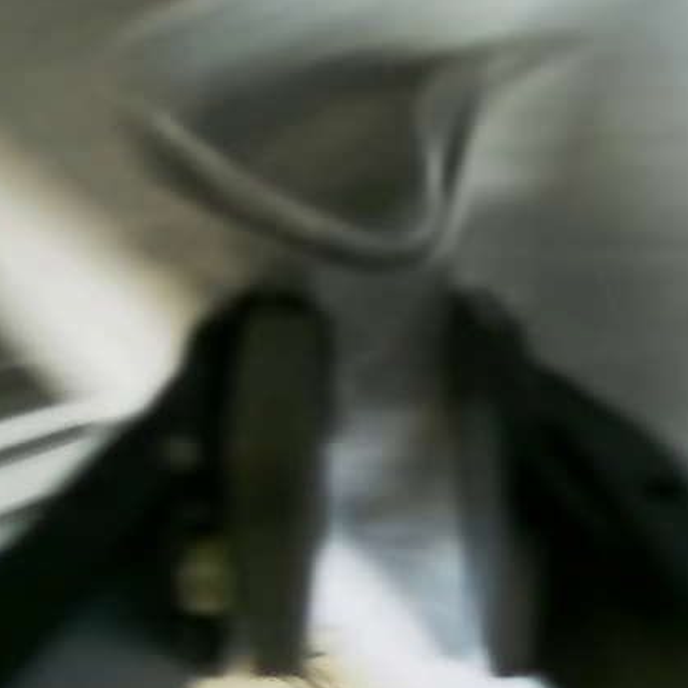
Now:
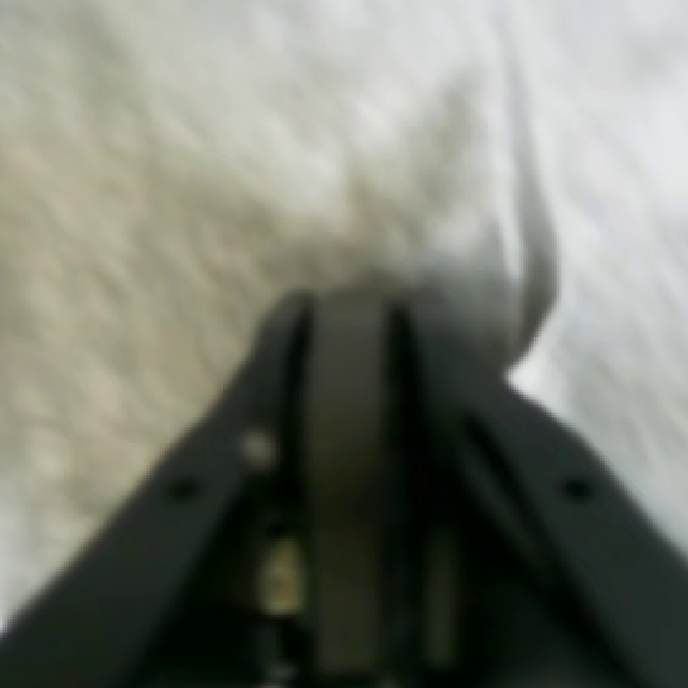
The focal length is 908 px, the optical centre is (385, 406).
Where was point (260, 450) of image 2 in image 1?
on the gripper
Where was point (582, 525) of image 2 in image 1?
on the gripper
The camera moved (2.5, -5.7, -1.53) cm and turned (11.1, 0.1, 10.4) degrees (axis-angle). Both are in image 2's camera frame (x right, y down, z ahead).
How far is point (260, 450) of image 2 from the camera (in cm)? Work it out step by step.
Same point in image 1: it moves with the camera, so can't triangulate
Depth by eye ≈ 9.0 cm
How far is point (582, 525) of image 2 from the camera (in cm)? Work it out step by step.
Same point in image 1: it moves with the camera, so can't triangulate
Depth by eye ≈ 7.9 cm
